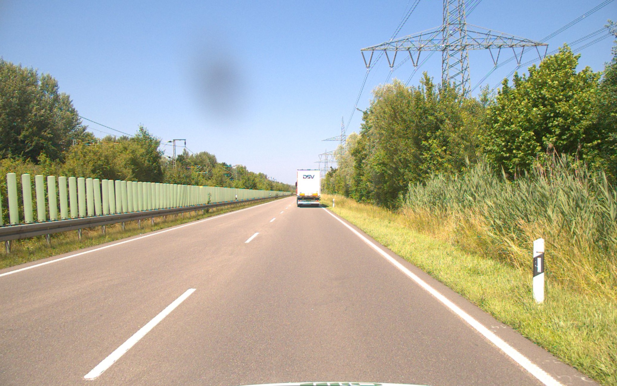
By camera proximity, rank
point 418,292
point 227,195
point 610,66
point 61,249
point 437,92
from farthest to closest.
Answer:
point 227,195 > point 437,92 > point 61,249 > point 610,66 > point 418,292

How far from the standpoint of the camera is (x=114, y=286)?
8572 mm

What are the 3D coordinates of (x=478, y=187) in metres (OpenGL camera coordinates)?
(4.24, 0.05, -13.36)

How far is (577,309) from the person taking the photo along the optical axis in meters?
6.38

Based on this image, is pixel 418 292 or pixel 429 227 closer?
pixel 418 292

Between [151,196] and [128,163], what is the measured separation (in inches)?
279

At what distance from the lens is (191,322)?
20.2 ft

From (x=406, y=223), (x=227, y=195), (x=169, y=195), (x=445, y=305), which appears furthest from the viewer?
(x=227, y=195)

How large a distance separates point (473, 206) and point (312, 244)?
15.4 ft

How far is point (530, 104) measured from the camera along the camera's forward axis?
17116 mm

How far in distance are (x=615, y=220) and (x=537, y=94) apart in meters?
10.4

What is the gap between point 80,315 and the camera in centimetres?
642

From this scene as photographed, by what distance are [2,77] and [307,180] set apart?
49400mm

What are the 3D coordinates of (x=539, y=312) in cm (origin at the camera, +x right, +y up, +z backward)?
(274, -141, -629)

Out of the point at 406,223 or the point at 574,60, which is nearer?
the point at 574,60

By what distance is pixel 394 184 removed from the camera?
39605mm

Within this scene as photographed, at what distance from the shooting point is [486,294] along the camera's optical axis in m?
7.43

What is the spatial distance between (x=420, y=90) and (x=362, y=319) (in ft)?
85.9

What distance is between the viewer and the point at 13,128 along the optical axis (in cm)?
7271

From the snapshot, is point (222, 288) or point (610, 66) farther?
point (610, 66)

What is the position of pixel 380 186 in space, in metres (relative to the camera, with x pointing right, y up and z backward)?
(5.87, 0.31, -45.34)

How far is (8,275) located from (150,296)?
12.9 feet

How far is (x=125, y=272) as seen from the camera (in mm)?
10036
